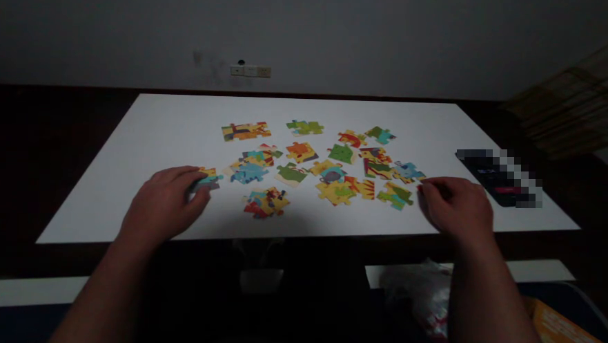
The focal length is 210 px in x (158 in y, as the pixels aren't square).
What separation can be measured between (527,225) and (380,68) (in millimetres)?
1408

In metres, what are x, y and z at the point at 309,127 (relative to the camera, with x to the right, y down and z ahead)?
(0.010, -0.137, 0.491)

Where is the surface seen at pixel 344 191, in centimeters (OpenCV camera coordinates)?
(7.2, 4.5, 41.7)

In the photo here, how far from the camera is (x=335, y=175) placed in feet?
1.412

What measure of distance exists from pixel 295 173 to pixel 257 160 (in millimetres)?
83

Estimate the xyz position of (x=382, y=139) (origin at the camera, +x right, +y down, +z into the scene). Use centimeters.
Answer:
(18.2, -10.3, 51.8)

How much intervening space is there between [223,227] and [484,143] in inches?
25.19

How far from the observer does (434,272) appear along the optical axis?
612 mm

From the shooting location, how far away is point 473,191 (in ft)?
1.330

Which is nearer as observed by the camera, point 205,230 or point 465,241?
point 205,230

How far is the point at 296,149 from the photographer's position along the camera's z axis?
1.486 ft

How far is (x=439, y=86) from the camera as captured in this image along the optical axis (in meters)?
1.510

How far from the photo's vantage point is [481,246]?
362mm

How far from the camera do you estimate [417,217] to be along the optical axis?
16.50 inches

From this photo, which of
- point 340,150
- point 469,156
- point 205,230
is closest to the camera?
point 205,230

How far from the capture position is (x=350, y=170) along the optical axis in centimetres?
44.5

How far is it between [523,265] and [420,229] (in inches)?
16.83

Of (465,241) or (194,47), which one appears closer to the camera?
(465,241)

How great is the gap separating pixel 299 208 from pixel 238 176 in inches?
5.25

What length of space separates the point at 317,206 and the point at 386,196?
13.7 centimetres

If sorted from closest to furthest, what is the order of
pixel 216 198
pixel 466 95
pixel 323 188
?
pixel 216 198
pixel 323 188
pixel 466 95

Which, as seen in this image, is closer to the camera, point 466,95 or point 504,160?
point 504,160

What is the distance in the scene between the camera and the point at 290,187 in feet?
1.320
